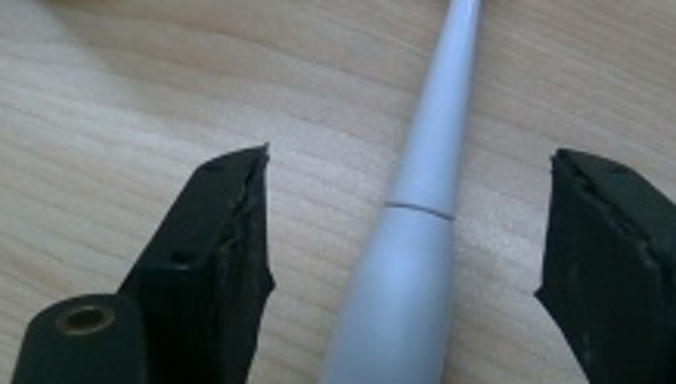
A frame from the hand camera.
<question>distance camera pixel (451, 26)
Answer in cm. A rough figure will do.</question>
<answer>16</answer>
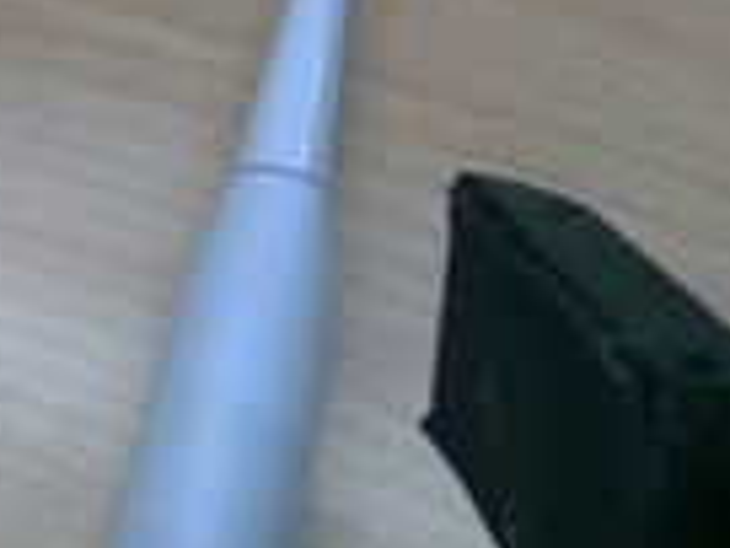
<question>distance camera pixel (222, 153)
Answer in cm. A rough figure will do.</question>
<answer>19</answer>
